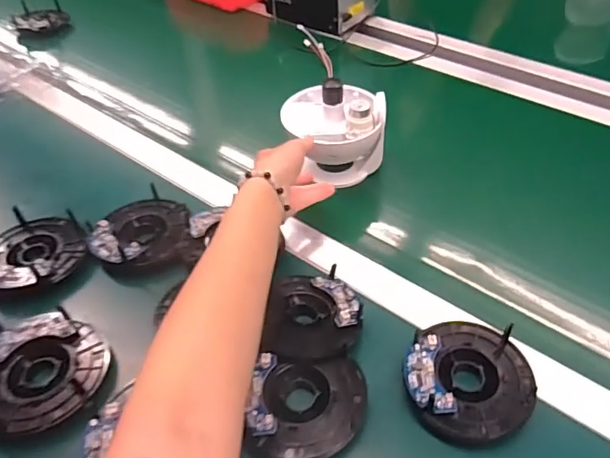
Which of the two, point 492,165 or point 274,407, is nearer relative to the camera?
point 274,407

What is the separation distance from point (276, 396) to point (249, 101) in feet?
2.80

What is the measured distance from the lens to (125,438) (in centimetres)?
25.1

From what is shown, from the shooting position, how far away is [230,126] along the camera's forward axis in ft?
3.88

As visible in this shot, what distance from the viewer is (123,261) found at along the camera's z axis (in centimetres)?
49.4

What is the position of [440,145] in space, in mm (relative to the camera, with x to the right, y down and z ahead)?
(231, -143, 829)

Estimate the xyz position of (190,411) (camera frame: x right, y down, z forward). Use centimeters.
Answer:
(-6.0, 9.6, 26.5)

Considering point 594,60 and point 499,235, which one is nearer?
point 499,235

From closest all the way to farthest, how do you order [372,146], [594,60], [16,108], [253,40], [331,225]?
1. [372,146]
2. [331,225]
3. [16,108]
4. [253,40]
5. [594,60]

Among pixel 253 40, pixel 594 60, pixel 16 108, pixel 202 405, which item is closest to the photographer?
pixel 202 405

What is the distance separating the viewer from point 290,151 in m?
0.44

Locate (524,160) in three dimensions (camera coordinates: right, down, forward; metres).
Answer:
(0.348, -0.109, 0.757)

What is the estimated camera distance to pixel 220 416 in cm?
27.4

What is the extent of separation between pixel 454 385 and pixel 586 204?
479 mm

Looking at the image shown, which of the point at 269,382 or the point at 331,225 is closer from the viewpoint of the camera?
the point at 269,382

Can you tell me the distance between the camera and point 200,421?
0.867ft

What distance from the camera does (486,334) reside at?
1.351 ft

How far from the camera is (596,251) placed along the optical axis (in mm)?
724

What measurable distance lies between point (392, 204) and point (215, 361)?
63.9cm

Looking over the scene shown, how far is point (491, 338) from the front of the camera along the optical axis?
40.9 cm

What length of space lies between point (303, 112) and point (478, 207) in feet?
1.32

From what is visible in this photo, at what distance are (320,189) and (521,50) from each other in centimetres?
136.9

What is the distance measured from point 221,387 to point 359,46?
71.7 centimetres
